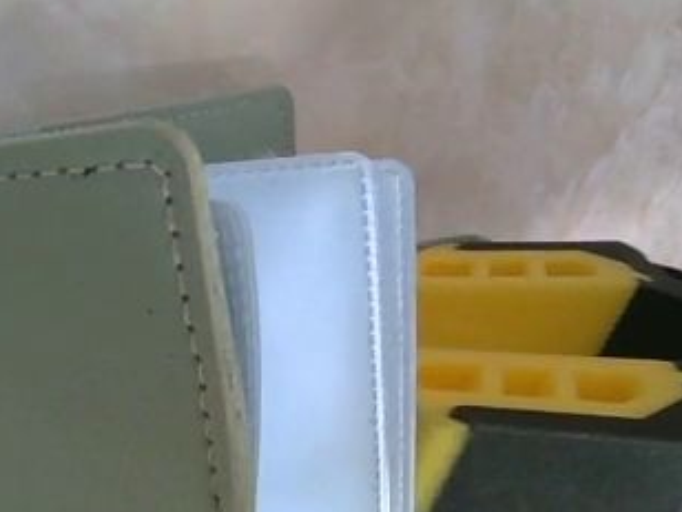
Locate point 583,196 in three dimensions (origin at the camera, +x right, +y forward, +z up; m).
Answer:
(0.080, 0.311, 0.019)

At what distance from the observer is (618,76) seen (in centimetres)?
31.9

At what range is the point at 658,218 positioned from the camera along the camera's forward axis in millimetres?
375

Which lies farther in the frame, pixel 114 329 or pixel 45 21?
pixel 45 21

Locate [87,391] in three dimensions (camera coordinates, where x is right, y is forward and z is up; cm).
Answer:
(-2.6, 8.6, -1.4)

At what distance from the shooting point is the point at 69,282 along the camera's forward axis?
8.3 cm

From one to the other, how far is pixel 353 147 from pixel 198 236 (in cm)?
13.1

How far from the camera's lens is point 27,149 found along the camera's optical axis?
0.264 ft

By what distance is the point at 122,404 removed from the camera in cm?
8.4

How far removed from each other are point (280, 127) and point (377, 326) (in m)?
0.08

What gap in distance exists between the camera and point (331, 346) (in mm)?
111

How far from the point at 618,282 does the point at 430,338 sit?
3.7 centimetres

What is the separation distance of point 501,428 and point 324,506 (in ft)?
0.09

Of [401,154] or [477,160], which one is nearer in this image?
[401,154]

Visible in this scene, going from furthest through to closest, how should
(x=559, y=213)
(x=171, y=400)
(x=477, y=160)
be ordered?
(x=559, y=213) → (x=477, y=160) → (x=171, y=400)

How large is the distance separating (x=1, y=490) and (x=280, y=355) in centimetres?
3.8

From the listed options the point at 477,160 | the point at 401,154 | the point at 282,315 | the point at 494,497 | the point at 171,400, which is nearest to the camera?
the point at 171,400

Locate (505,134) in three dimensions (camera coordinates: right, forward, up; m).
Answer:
(0.046, 0.260, 0.034)

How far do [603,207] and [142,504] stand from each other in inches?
10.48

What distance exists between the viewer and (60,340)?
0.09m

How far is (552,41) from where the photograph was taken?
0.27 metres

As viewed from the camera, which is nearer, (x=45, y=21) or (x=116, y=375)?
(x=116, y=375)

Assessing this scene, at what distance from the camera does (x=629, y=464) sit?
0.12m
